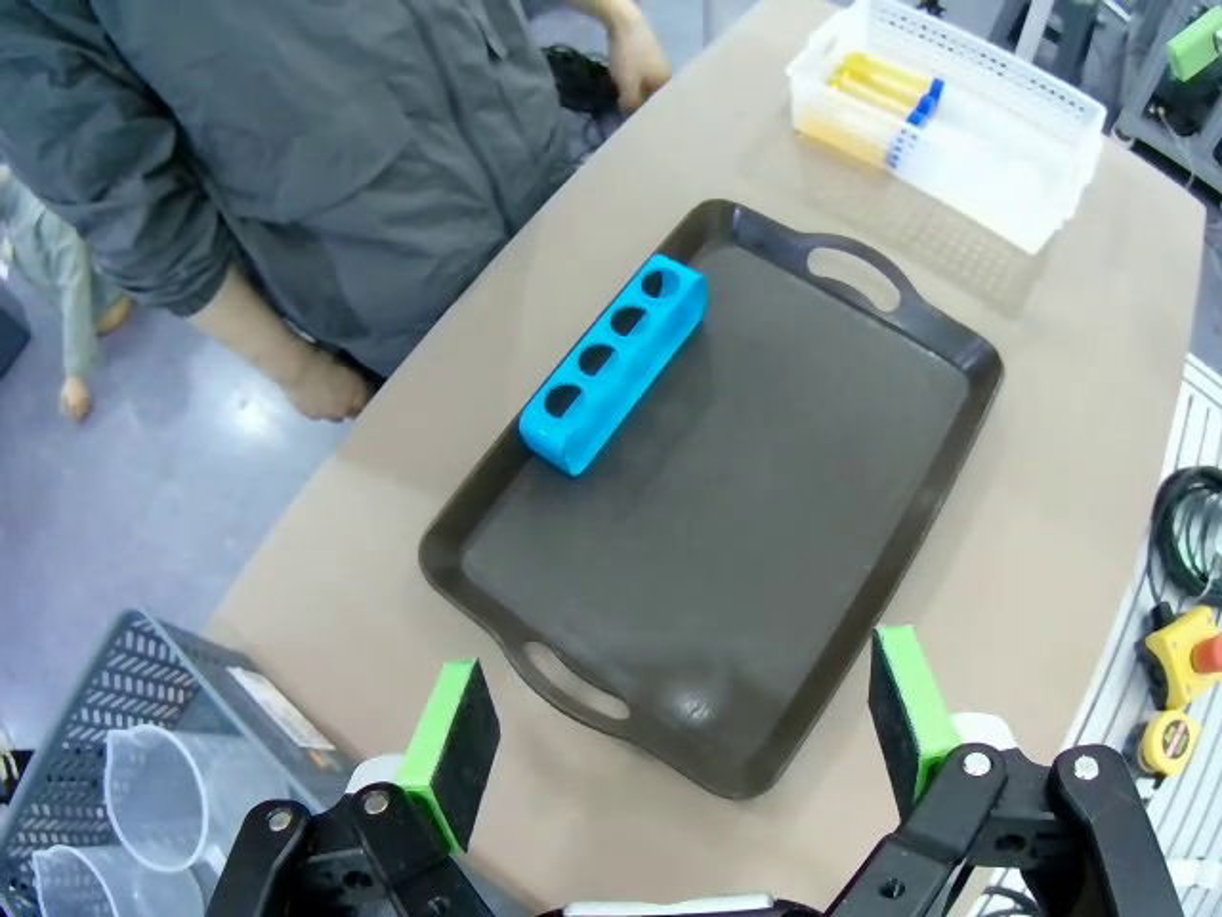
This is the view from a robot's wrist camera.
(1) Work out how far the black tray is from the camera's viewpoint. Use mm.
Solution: 468
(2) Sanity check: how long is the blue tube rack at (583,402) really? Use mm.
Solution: 172
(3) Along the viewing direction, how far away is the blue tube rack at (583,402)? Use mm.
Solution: 460
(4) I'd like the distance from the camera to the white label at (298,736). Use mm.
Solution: 403
